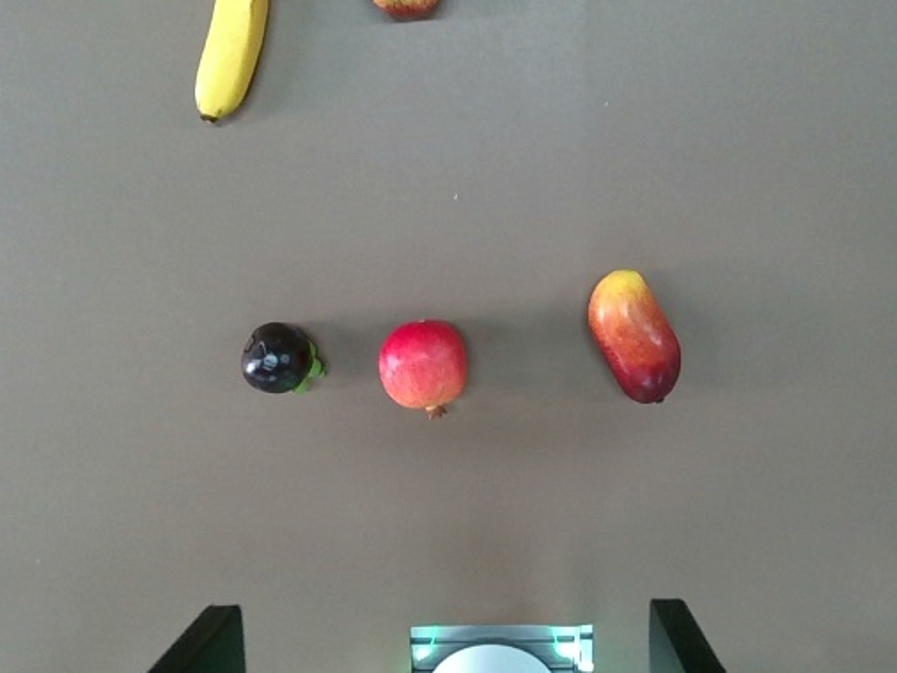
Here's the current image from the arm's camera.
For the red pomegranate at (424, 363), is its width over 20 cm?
Nope.
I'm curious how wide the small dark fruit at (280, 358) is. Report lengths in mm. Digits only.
66
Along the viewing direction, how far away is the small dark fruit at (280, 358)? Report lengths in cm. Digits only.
58.7
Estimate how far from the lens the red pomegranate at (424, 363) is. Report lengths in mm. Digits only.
577
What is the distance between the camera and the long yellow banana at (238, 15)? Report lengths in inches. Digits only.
20.7
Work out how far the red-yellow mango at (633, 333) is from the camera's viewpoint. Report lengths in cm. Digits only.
56.6
